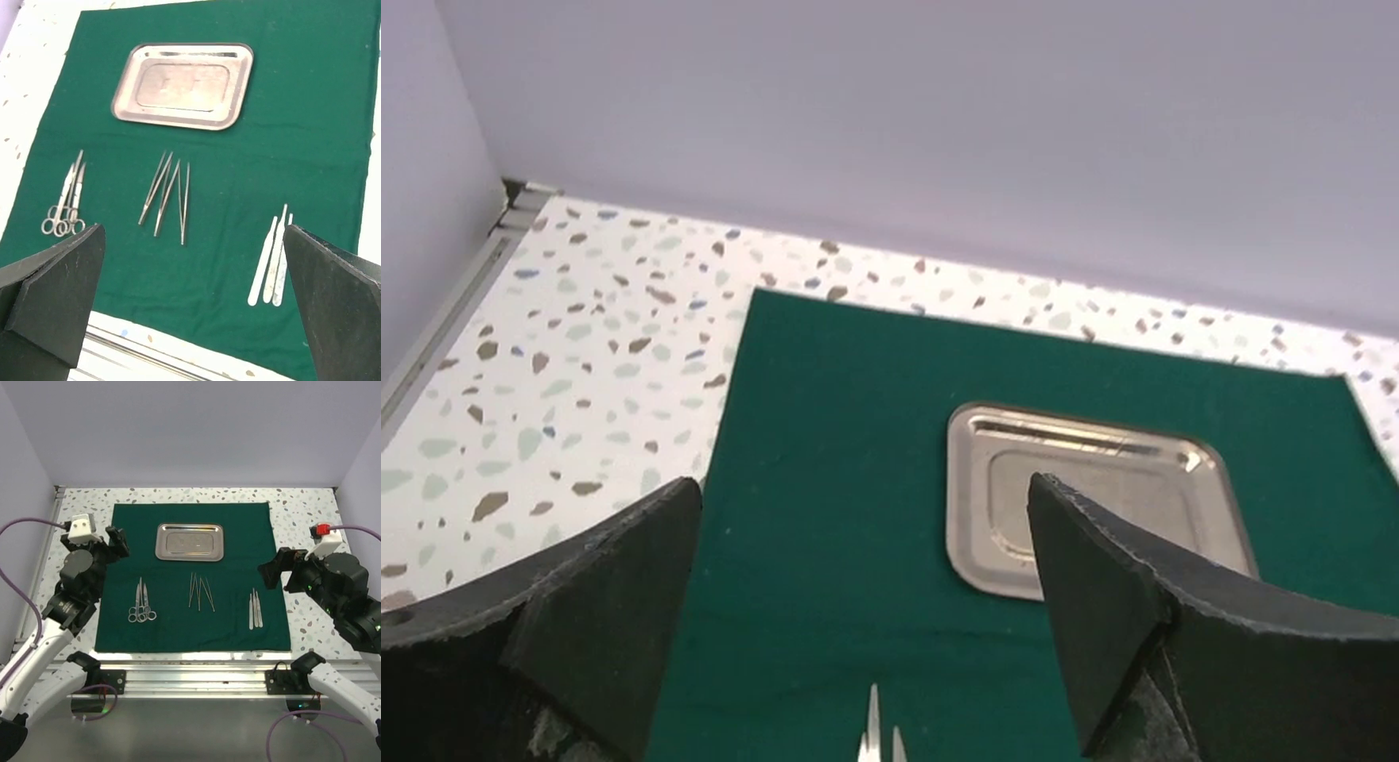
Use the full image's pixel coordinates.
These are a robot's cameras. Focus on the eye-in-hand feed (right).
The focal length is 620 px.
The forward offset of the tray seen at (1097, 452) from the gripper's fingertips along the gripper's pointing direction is 0.226 meters.
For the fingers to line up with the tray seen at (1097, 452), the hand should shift 0.177 meters to the right.
